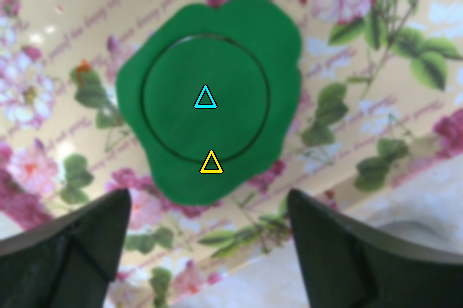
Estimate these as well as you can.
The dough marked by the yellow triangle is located 2 cm from the end effector's fingertips.
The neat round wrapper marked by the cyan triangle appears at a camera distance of 14 cm.
